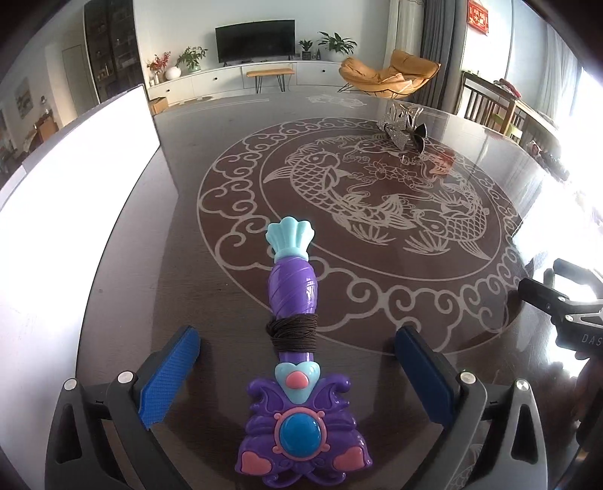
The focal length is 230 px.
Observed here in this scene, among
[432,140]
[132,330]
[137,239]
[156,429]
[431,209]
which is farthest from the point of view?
[432,140]

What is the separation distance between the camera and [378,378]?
0.103 meters

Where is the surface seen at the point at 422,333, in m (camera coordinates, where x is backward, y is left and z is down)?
(-0.116, -0.073, 0.041)

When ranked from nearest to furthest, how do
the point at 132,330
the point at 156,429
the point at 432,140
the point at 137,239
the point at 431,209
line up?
the point at 156,429, the point at 132,330, the point at 137,239, the point at 431,209, the point at 432,140

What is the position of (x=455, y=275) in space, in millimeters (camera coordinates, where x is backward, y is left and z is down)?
(-139, -115, 10)

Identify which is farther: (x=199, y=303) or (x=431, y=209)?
(x=431, y=209)

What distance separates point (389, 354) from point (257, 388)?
71 millimetres

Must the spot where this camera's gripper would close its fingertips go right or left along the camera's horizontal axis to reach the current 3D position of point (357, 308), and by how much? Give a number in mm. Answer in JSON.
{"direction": "right", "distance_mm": 35}

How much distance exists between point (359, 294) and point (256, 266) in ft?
0.214

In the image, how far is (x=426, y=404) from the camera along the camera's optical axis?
0.219 ft

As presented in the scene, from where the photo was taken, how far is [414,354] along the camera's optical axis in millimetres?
86

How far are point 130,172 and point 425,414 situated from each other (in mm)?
326

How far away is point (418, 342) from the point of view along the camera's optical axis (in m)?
0.088

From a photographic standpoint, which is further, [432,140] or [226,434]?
[432,140]

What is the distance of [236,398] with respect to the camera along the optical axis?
97mm

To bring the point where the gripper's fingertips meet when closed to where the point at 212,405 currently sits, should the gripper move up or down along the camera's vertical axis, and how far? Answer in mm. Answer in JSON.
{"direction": "down", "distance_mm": 37}

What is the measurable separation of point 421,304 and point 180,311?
146mm

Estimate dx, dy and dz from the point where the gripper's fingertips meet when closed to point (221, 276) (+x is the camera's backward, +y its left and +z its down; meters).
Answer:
(-0.009, 0.046, -0.026)

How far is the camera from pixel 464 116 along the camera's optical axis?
5.243 feet

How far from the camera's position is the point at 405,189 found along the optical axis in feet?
0.639

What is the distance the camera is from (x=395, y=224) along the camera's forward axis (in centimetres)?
16.7

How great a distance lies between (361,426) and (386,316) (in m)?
0.063

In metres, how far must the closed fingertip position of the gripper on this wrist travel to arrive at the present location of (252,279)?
0.036

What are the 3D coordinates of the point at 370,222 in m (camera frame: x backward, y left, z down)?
(-0.167, -0.056, -0.030)

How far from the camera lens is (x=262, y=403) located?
80mm

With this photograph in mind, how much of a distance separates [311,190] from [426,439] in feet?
0.638
